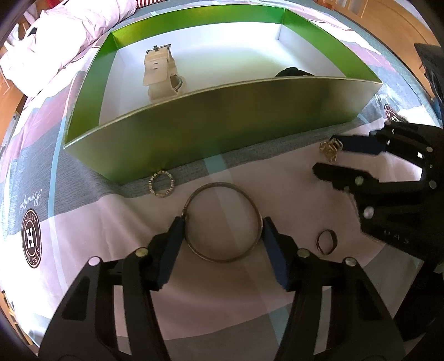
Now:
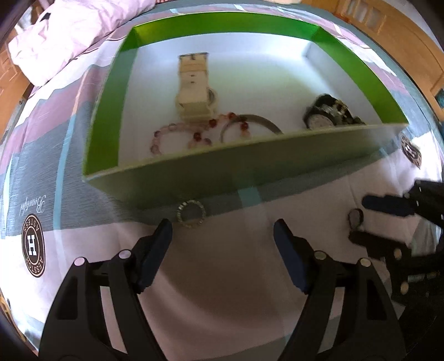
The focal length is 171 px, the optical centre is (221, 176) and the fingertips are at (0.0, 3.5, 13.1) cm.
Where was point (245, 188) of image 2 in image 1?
[210, 157]
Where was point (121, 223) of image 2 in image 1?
[102, 197]
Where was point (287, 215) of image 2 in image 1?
[253, 178]
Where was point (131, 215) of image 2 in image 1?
[110, 189]
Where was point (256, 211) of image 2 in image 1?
[222, 177]
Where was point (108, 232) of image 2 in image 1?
[92, 210]
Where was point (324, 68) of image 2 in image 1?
[295, 47]
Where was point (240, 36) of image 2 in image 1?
[212, 28]
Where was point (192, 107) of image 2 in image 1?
[157, 90]
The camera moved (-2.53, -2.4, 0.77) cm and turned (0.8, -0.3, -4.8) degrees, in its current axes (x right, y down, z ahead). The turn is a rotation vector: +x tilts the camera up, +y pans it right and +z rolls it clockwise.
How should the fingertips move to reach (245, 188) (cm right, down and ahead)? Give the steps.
Same point in image 1: (210, 157)
Lens distortion: small
Corrected for the turn = (210, 157) rotated by (-0.8, 0.3, 4.8) degrees = (212, 159)
Shift in x = 212 − 245 = -33 px
Pixels from centre = 212 − 221 = -9 px
Depth = (focal length × move right − pixels from centre × move ahead) / shift = (171 × (-2.53) − (-9) × 0.77) / (-33) = (-432.63 − (-6.93)) / (-33) = -425.7 / (-33) = 12.9 cm
Right of the camera = (x − centre x) × depth / focal length = (245 − 221) × 12.9 / 171 = 1.8 cm
Down from the camera = (y − centre y) × depth / focal length = (188 − 176) × 12.9 / 171 = 0.9 cm
From the fingertips = (right, down, depth) − fingertips = (1.8, 0.9, 12.9) − (0.0, 3.5, 13.1) = (1.8, -2.6, -0.2) cm
Between the fingers? no
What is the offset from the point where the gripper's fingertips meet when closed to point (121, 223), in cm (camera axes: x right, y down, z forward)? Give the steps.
Same point in image 1: (102, 197)
Lens distortion: too large to triangulate
Depth ≈ 11.4 cm
Right of the camera ≈ -7.8 cm
Down from the camera ≈ 3.6 cm
From the fingertips = (right, down, depth) − fingertips = (-7.8, 3.6, 11.4) − (0.0, 3.5, 13.1) = (-7.8, 0.1, -1.7) cm
Between the fingers? no
